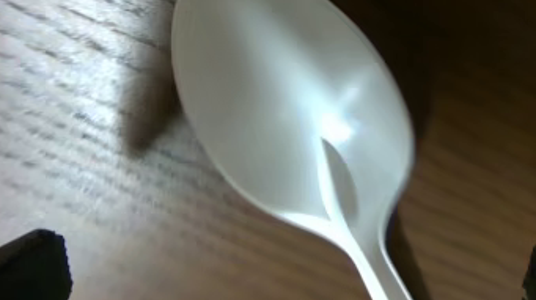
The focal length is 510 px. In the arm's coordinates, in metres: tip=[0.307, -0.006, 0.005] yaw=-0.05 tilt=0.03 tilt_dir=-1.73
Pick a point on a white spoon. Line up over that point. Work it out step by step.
White spoon: pixel (288, 91)
Going straight down, the gripper lands at: (292, 220)
Error right in the picture ~ -0.001 m
Error up in the picture ~ 0.030 m
Picture right, in the arm's axes = (cos(yaw), sin(yaw)) = (cos(-0.05), sin(-0.05)) = (0.999, -0.050)
Picture up, in the arm's axes = (-sin(yaw), cos(yaw)) = (0.050, 0.999)
Move = error right * picture right + error up * picture up = -0.001 * (0.999, -0.050) + 0.030 * (0.050, 0.999) = (0.001, 0.030) m
New position = tip + move = (0.307, -0.006) + (0.001, 0.030) = (0.308, 0.024) m
Length of the move = sqrt(0.001**2 + 0.030**2) = 0.030 m
Lined up before the move (within 0.02 m)? 0.030 >= 0.02, so no
